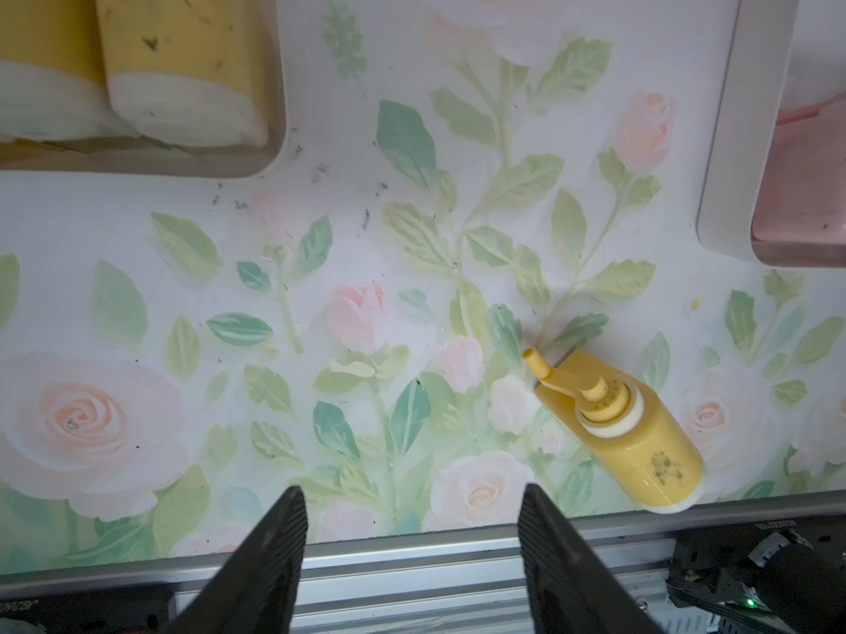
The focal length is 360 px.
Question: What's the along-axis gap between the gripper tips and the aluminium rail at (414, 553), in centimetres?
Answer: about 10.4 centimetres

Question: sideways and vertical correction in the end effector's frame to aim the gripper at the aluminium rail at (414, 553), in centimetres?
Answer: left: 0.2 centimetres and down: 19.8 centimetres

